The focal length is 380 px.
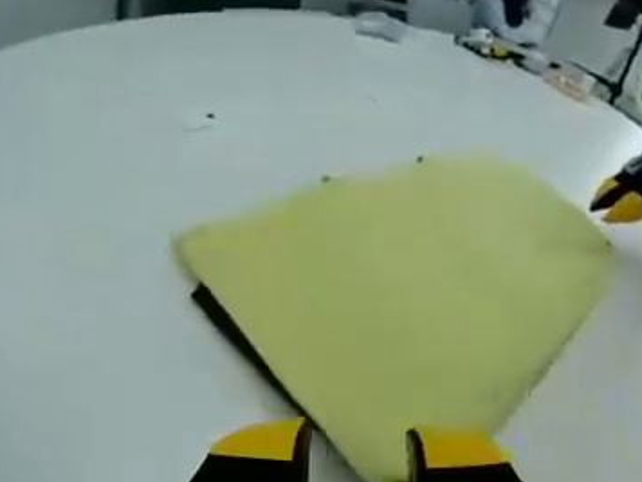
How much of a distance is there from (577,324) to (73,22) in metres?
2.651

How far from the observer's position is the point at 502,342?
22.2cm

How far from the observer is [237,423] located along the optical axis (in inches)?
6.36

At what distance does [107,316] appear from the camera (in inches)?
7.39

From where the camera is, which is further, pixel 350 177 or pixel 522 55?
pixel 522 55

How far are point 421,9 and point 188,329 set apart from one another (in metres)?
1.486

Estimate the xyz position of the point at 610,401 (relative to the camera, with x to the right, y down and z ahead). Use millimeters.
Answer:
(202, 113, 196)

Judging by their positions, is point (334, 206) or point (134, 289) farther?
point (334, 206)

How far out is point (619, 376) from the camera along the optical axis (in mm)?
213

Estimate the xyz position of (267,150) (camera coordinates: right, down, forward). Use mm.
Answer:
(-49, -82, 340)

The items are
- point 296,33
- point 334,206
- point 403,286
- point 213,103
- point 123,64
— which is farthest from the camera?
point 296,33

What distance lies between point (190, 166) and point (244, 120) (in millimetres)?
105

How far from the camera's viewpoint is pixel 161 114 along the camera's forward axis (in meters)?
0.362

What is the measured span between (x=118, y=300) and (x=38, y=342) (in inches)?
2.20

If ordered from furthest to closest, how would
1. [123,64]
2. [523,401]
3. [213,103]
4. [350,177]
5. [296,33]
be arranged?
[296,33], [123,64], [213,103], [350,177], [523,401]

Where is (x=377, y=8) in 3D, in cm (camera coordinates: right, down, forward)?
(33.9, -157.1, 222.2)

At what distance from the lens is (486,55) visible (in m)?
1.053

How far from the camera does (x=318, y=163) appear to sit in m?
0.340

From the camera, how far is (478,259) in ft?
0.916

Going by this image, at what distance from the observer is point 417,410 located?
177 mm

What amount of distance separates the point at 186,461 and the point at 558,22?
224.83 inches

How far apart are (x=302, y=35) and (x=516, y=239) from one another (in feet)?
2.083

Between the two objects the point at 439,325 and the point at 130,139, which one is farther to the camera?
the point at 130,139
